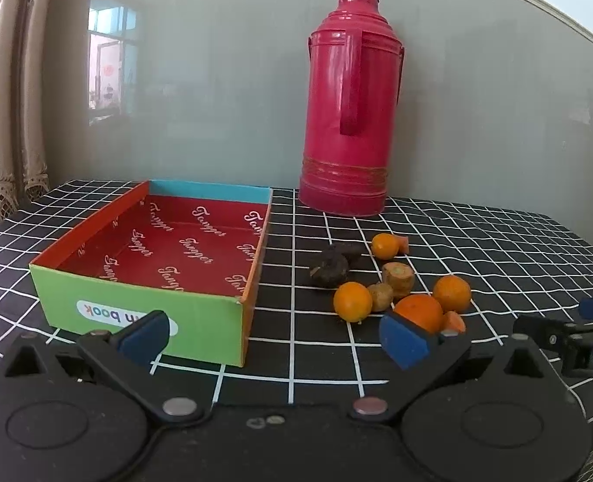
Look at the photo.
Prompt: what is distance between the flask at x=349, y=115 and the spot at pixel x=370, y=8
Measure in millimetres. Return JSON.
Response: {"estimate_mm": 196}

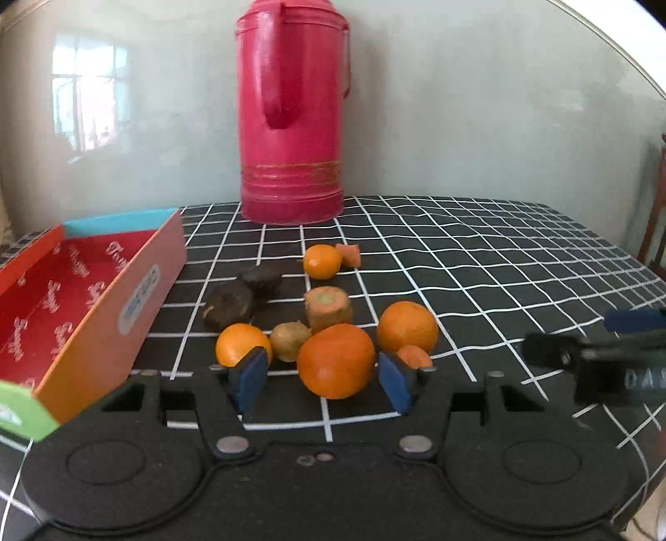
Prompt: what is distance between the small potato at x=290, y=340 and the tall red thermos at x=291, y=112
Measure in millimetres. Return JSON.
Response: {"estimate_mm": 267}

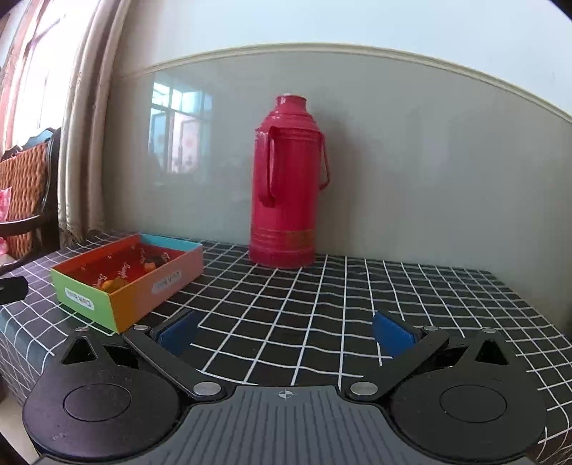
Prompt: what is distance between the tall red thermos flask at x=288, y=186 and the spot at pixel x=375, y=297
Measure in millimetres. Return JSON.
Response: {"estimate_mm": 261}

